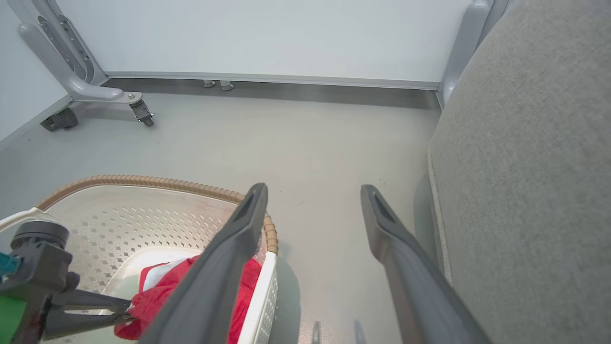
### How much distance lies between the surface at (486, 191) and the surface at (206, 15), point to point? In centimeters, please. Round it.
approx. 60 centimeters

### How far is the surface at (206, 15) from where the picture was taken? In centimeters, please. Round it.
approx. 51 centimeters

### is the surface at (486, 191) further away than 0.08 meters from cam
yes

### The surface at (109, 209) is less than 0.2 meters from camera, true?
no

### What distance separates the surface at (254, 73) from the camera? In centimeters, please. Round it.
approx. 59 centimeters

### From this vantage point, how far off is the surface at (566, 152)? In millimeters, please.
approx. 113 millimeters

